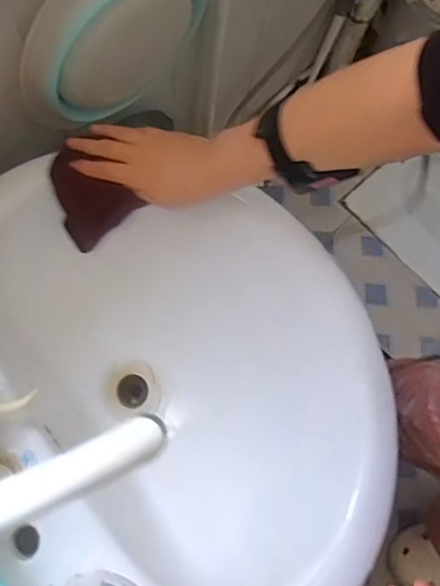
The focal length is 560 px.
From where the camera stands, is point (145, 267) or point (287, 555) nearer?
point (287, 555)

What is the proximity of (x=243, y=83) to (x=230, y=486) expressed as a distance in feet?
2.077

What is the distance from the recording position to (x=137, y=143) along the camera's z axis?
56.5cm

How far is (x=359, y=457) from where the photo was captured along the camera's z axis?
602mm

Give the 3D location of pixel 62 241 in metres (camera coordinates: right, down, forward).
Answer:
(-0.185, -0.062, 0.635)

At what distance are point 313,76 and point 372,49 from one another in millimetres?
136

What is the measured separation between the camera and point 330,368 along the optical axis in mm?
638

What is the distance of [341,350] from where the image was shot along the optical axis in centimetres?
63.6

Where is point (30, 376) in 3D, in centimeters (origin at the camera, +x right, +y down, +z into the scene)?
(-21.5, 9.2, 63.2)

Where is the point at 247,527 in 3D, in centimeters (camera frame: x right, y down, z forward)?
(2.3, 22.1, 58.5)

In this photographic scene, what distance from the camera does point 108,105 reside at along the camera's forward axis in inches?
27.20

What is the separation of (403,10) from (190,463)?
90.3 centimetres

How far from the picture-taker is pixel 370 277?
3.828ft

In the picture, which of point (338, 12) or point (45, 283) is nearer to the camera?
point (45, 283)

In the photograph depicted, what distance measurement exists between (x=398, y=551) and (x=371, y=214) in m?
0.655

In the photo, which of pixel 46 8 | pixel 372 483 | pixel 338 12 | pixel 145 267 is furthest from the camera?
pixel 338 12

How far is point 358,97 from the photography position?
1.310ft

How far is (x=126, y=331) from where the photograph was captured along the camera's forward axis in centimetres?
68.2

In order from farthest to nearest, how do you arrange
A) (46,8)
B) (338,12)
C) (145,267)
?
(338,12)
(145,267)
(46,8)

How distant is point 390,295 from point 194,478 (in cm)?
68.5

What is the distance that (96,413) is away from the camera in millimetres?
664

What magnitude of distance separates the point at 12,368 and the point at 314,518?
0.346 metres

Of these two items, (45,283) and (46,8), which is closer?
(46,8)
